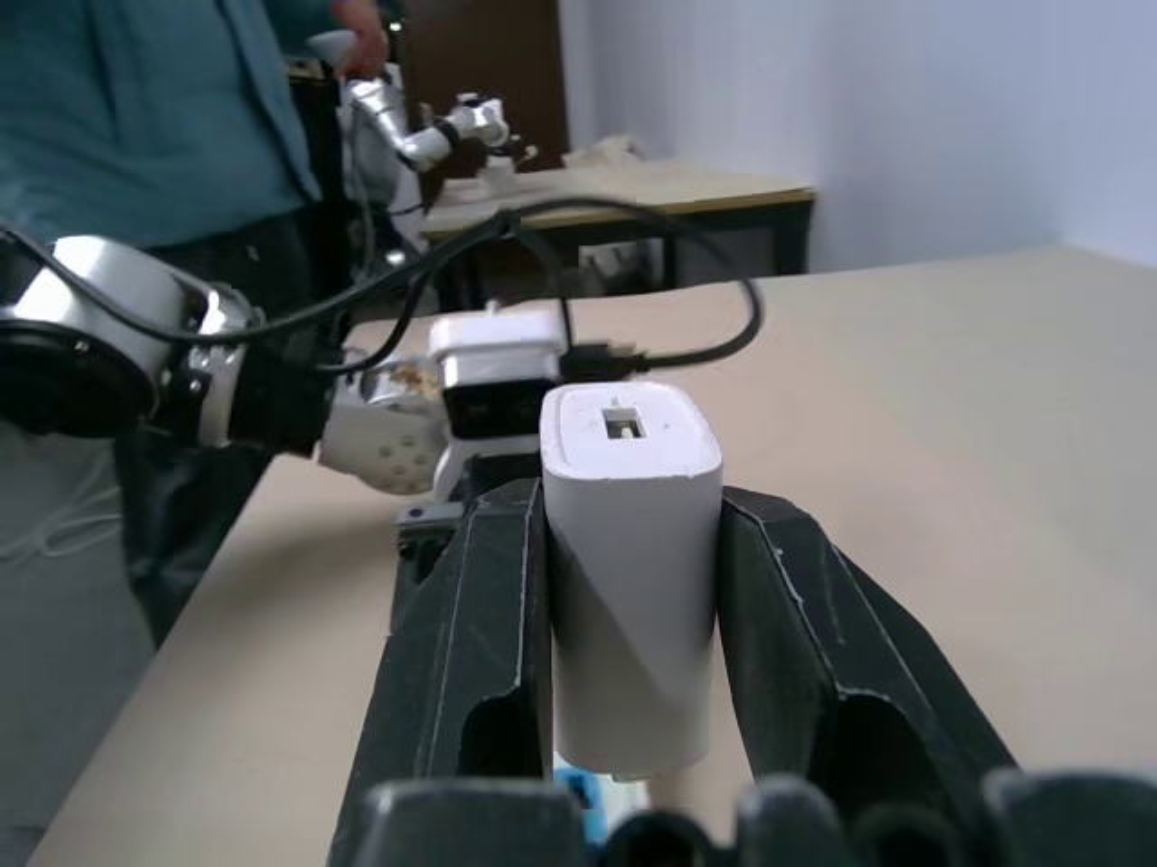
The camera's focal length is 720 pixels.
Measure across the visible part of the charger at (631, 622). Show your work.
Real size ≈ 5.7 cm
Edges: (631, 382), (631, 777)
Size in pixels = 777 - 382 = 395 px
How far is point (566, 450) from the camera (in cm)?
9.0
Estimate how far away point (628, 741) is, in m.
0.097
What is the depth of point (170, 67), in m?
0.806
